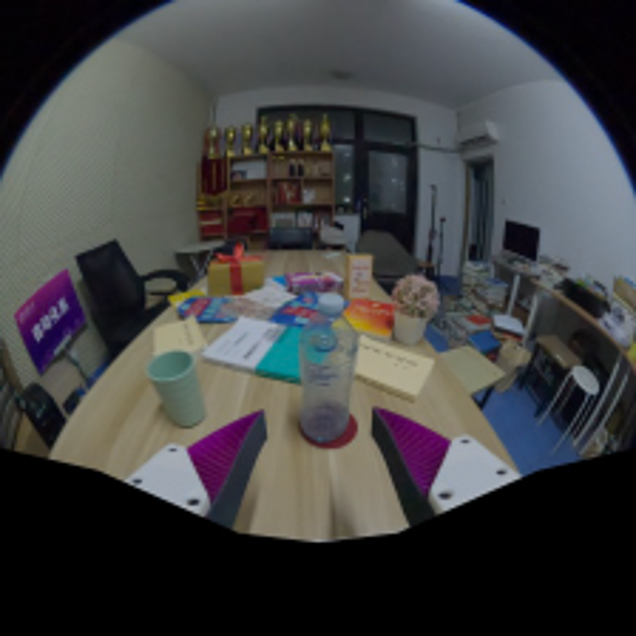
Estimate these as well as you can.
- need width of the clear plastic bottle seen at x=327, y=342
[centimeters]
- Approx. 5.8cm
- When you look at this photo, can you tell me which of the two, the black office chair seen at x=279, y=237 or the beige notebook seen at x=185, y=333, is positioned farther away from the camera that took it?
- The black office chair
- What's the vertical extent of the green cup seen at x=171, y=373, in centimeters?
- Approx. 10.7cm
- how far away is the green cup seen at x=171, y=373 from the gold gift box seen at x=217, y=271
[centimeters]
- Approx. 52.5cm
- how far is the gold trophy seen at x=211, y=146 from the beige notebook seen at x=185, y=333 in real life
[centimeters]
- Approx. 324.1cm
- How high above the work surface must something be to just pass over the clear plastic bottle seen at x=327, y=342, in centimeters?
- Approx. 21.8cm
